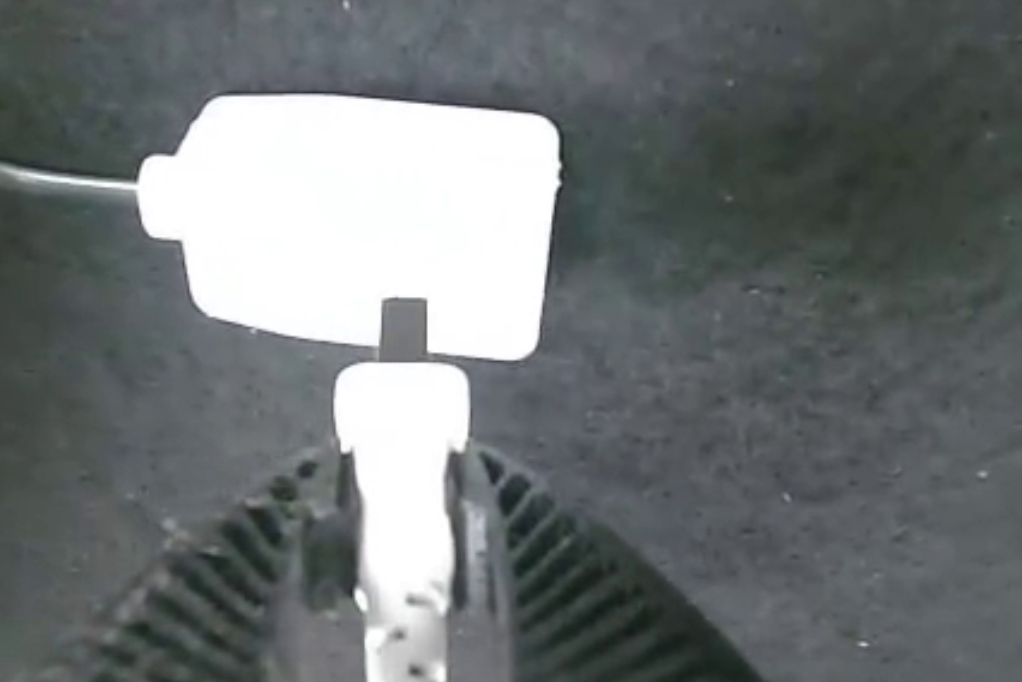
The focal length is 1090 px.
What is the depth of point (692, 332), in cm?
16.6
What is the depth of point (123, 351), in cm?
17.9
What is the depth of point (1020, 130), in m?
0.14
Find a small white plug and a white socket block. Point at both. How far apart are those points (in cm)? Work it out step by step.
Small white plug: pixel (399, 471), depth ≈ 12.9 cm
White socket block: pixel (368, 229), depth ≈ 13.9 cm
Offset in the image plane ≈ 3.0 cm
Depth offset = 13.9 − 12.9 = 1.0 cm
Total distance = √(offset in the image plane² + depth offset²) = √(3.0² + 1.0²) = 3.2 cm
